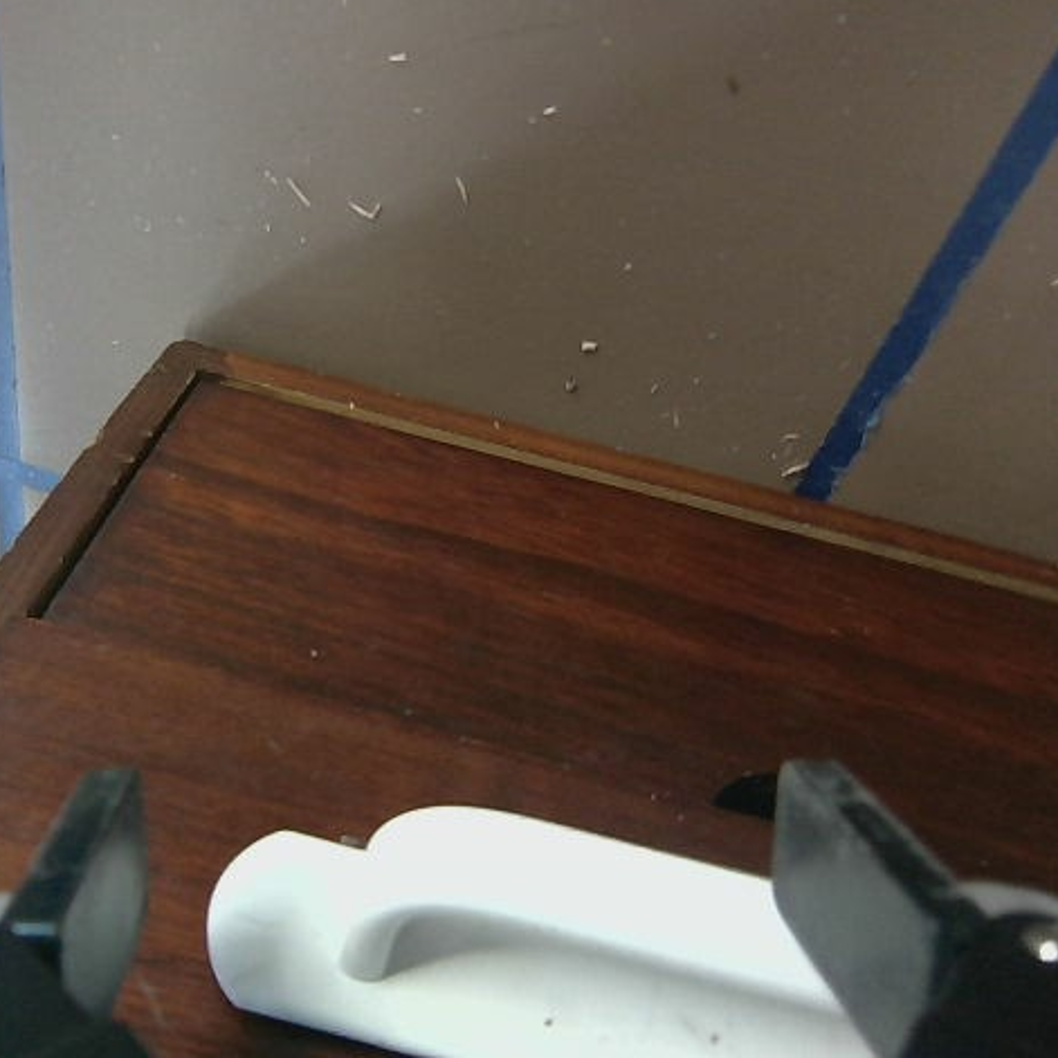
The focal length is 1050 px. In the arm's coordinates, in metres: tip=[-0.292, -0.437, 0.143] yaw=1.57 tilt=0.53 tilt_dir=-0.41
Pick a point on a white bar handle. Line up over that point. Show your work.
White bar handle: at (544, 926)
Going straight down, the gripper lands at: (564, 310)
Gap right in the image ≈ 0.016 m
Gap up in the image ≈ -0.018 m
Image right, in the arm's axes = (cos(yaw), sin(yaw)) = (cos(1.57), sin(1.57)) = (0.001, 1.000)
Image up, in the arm's axes = (-sin(yaw), cos(yaw)) = (-1.000, 0.001)
Move = gap right × image right + gap up × image up = 0.016 × (0.001, 1.000) + (-0.018) × (-1.000, 0.001) = (0.018, 0.016) m
Goal = tip + move = (-0.292, -0.437) + (0.018, 0.016) = (-0.274, -0.421) m
Distance to move = √(0.018² + 0.016²) = 0.024 m
Lined up already (within 0.02 m)? 0.024 ≥ 0.02, so no
